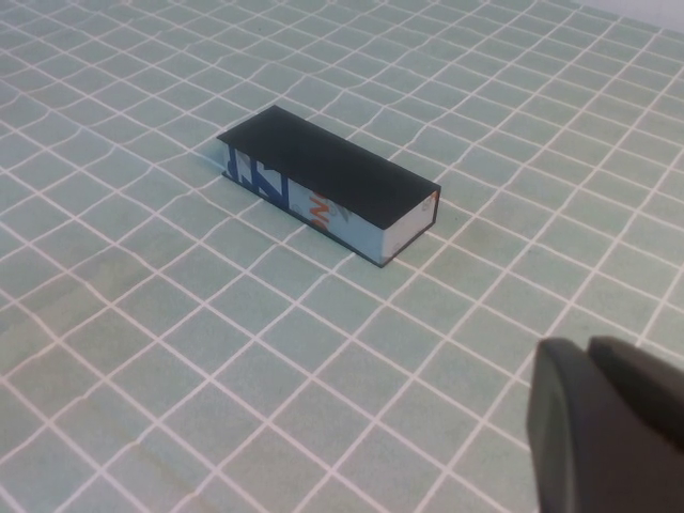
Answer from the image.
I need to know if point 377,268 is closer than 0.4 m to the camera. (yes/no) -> no
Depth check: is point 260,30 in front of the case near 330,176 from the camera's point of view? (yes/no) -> no
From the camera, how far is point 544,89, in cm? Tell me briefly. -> The distance between the lens and point 544,89 is 72.2 cm.
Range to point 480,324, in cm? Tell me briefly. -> Seen from the camera, point 480,324 lies at a depth of 46.1 cm.
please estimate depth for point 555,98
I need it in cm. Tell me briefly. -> Point 555,98 sits 70.6 cm from the camera.
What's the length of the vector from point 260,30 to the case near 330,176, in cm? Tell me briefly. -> The straight-line distance between point 260,30 and the case near 330,176 is 39.0 cm.
